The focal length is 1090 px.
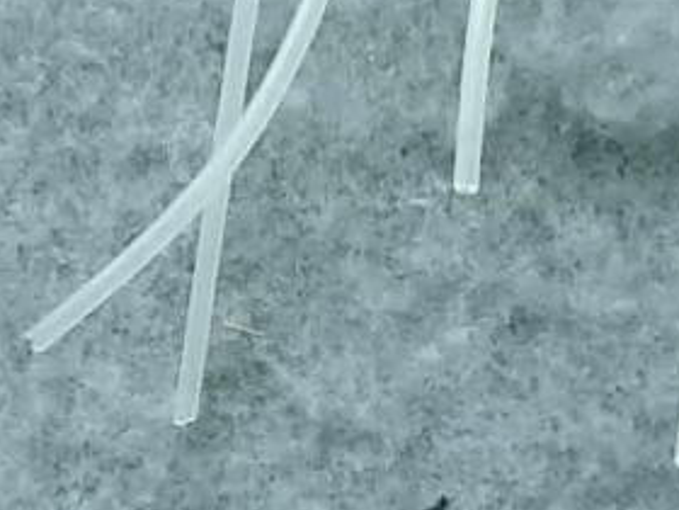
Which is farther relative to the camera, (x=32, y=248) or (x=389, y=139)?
(x=32, y=248)

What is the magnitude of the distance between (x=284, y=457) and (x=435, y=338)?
0.027 meters

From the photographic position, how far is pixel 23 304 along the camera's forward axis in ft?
0.553

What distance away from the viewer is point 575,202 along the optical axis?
0.445 ft

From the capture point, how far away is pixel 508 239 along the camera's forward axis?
13.9 cm

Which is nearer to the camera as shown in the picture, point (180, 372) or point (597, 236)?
point (597, 236)

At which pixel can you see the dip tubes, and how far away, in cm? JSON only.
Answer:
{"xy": [231, 146], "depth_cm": 15.7}

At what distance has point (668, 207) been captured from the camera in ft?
0.429

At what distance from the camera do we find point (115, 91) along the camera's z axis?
166 millimetres

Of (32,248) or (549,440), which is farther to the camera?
(32,248)

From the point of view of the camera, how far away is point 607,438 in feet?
0.427

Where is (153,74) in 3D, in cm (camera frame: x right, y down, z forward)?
(-2.6, -2.5, 16.4)

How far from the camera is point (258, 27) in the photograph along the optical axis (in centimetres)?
15.8

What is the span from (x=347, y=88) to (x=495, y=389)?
0.045m

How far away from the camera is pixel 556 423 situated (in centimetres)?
13.3

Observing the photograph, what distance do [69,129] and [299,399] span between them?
0.054 m

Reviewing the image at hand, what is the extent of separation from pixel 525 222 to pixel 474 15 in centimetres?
2.8

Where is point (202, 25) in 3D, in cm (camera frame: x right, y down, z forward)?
(-1.9, -3.2, 16.1)
